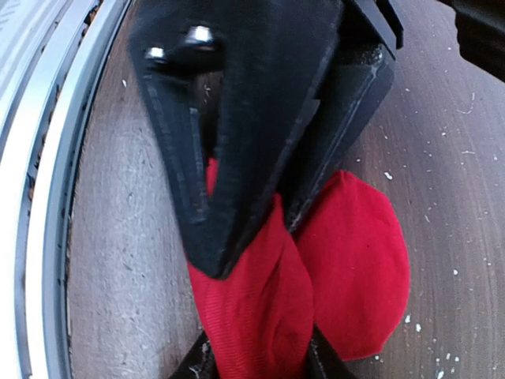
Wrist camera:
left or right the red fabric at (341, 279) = right
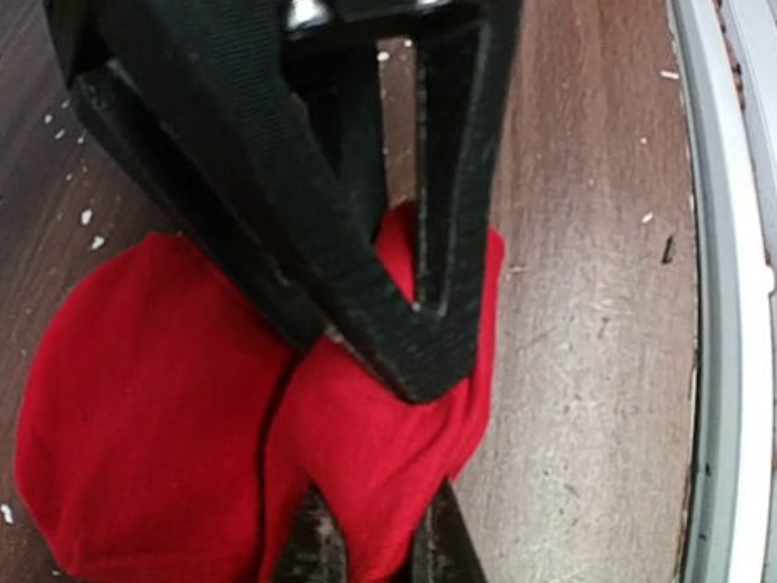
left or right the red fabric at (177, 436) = left
